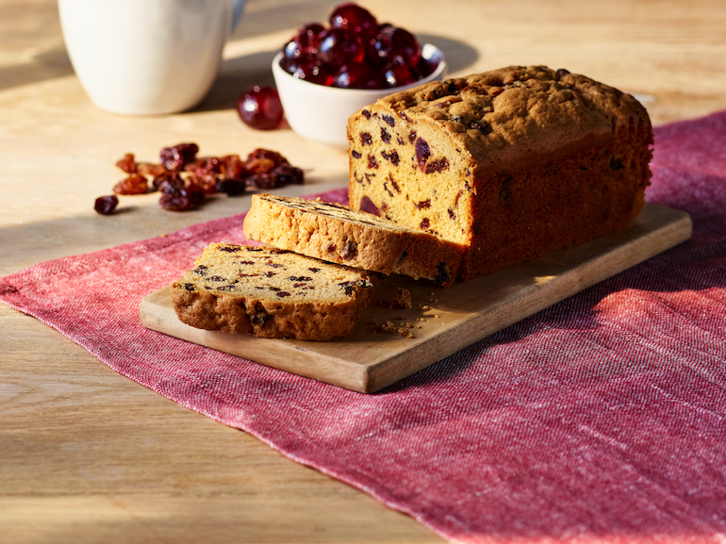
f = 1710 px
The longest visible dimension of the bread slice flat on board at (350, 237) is 3.4 inches.
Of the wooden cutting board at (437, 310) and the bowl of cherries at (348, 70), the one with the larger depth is the bowl of cherries.
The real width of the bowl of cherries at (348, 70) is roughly 3.0 inches.
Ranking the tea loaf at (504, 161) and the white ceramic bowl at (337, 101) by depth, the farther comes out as the white ceramic bowl.
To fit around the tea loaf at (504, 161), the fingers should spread 3.2 inches.
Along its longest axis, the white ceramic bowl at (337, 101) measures 3.1 inches.
